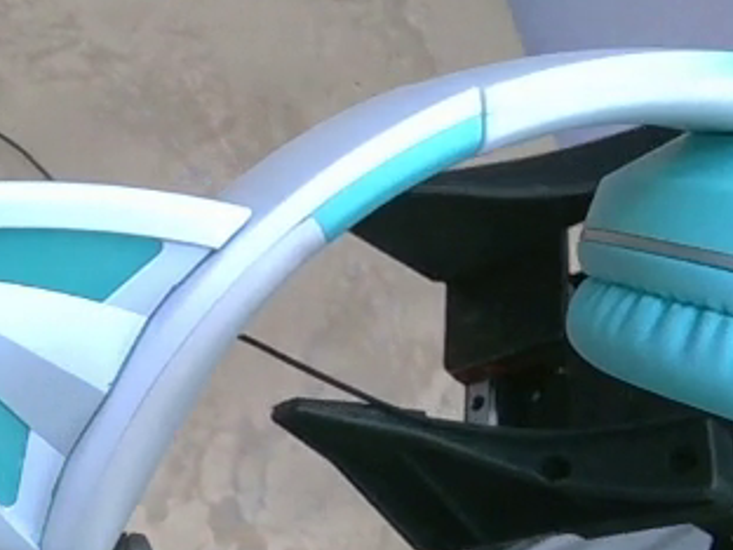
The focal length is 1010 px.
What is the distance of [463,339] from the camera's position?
391 millimetres

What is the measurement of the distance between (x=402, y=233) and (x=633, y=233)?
23.0 centimetres

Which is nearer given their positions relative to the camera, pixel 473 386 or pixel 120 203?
pixel 120 203

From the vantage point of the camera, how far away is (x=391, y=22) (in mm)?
771

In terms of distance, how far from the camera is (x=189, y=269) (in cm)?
11.8

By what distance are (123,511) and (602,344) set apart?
76 mm

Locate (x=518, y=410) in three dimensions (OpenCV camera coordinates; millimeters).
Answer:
(51, 48, 372)

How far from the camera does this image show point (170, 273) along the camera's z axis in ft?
0.387

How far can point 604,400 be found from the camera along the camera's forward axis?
33.4cm

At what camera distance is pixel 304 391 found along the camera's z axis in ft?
2.076

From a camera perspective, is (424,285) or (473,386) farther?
(424,285)

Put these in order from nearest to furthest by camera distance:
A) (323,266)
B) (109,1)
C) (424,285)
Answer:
1. (109,1)
2. (323,266)
3. (424,285)

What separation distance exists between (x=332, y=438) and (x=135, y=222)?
208 millimetres

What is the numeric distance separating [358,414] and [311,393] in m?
0.331

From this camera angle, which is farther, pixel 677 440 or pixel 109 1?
pixel 109 1

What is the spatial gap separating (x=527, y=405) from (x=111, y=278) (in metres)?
0.272

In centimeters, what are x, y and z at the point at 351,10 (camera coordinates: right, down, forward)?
(-1.5, -18.4, 74.6)

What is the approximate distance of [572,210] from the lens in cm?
36.3

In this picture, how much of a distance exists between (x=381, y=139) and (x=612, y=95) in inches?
1.11

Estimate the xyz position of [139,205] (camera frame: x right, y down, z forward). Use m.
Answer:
(-0.026, -0.008, 0.116)

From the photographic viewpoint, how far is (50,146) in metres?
0.556

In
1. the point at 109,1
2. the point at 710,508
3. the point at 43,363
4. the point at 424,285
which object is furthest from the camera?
the point at 424,285

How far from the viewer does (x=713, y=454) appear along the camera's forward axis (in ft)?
0.944
